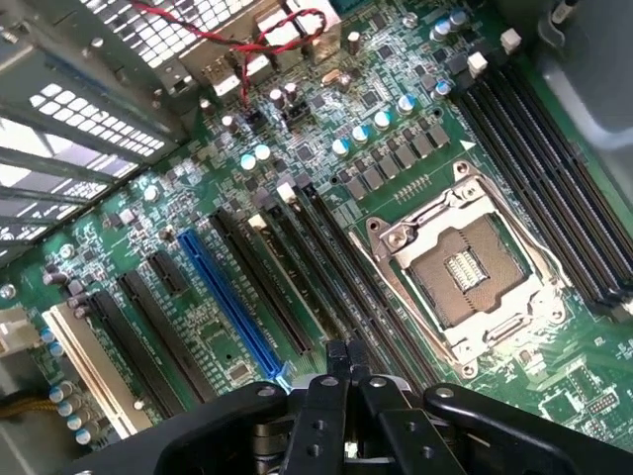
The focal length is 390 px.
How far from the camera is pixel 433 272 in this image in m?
0.21

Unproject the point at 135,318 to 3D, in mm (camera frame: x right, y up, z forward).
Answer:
(-101, -43, 217)

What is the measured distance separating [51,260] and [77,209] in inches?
1.37

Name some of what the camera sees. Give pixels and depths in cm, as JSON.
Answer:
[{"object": "CPU socket", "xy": [465, 267], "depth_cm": 20.8}]

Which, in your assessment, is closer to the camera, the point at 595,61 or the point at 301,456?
the point at 301,456

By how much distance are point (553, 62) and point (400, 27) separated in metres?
0.08

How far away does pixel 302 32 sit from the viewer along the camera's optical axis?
18.5 centimetres

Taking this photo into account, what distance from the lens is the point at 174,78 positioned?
0.19 m

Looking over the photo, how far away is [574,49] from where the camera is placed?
0.604 feet

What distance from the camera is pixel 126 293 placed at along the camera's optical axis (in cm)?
20.6

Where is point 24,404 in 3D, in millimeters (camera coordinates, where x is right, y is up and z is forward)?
(-153, -85, 202)

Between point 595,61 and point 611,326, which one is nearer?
point 595,61

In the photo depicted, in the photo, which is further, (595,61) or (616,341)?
(616,341)

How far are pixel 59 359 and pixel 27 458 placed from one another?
1.90 inches

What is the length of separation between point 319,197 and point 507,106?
0.11 m

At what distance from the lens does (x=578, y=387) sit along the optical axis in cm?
20.7

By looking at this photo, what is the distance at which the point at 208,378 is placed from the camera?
0.22 m

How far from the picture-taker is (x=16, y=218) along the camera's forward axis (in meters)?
0.18
